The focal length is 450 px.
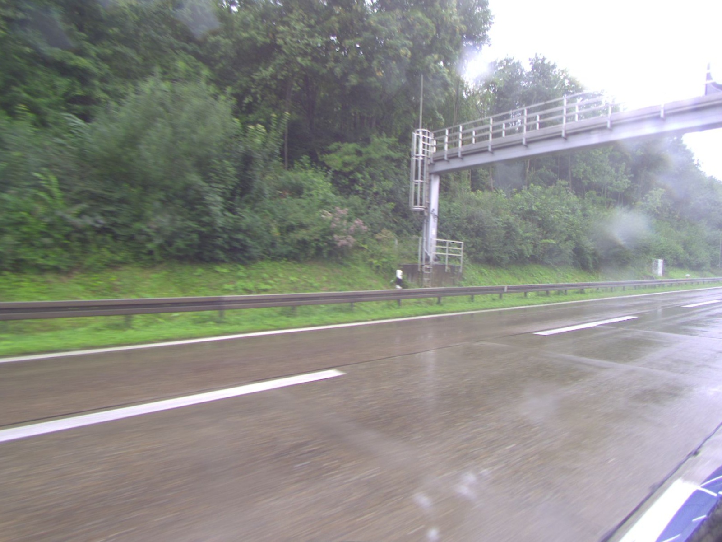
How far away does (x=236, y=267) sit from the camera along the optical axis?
15.2m

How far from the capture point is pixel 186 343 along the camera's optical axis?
819 cm

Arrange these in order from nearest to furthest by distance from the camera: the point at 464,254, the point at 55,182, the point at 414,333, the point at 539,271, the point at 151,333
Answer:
the point at 151,333
the point at 414,333
the point at 55,182
the point at 464,254
the point at 539,271

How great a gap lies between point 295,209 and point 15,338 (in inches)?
429

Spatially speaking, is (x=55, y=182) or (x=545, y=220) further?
(x=545, y=220)

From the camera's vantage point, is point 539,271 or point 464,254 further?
point 539,271

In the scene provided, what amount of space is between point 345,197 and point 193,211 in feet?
30.6

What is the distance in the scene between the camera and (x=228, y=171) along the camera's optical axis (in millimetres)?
15165

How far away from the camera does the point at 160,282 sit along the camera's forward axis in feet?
42.9

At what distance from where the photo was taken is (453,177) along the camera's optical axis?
27.7 metres

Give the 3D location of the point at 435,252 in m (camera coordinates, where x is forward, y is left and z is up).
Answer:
(20.85, -3.45, 0.84)

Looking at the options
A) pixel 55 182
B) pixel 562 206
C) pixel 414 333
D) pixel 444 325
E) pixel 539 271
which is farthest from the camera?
pixel 562 206

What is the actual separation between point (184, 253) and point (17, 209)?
449cm

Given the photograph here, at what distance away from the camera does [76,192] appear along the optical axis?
12.8 m

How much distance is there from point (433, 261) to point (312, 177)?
6439mm

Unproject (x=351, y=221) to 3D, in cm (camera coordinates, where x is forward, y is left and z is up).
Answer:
(1849, 38, 196)

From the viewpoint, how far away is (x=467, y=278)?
2221 cm

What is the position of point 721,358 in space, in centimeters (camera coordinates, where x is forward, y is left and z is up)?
(748, -591, -138)

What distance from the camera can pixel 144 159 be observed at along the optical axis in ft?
46.3

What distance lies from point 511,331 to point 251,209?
10039 millimetres

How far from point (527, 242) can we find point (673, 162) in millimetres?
47544

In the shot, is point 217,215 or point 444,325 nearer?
point 444,325

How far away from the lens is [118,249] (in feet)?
43.1
